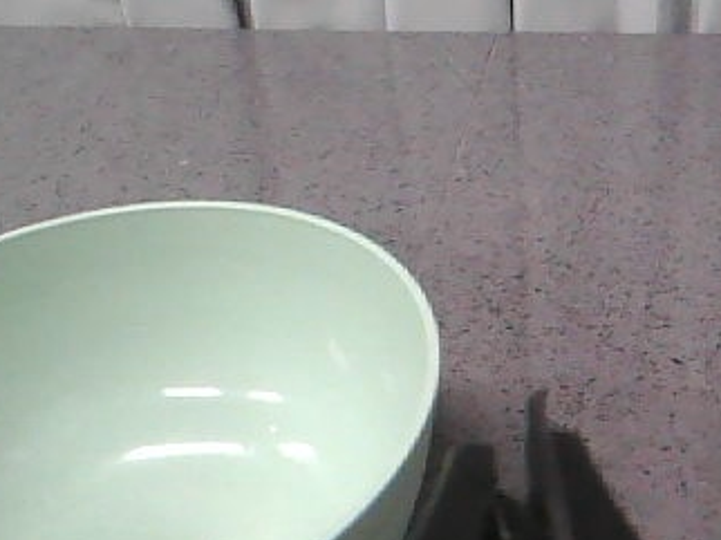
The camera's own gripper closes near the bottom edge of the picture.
Input: What is the lateral distance, with direction, from the gripper tips to the bowl at (110, 451)? Roughly is fine.
Output: Roughly 0.15 metres to the left for the bowl at (110, 451).
Input: How far is the bowl at (110, 451) in front of your fingers, counting only the gripper's forward direction? Roughly is fine.
Output: It's 0.25 metres.
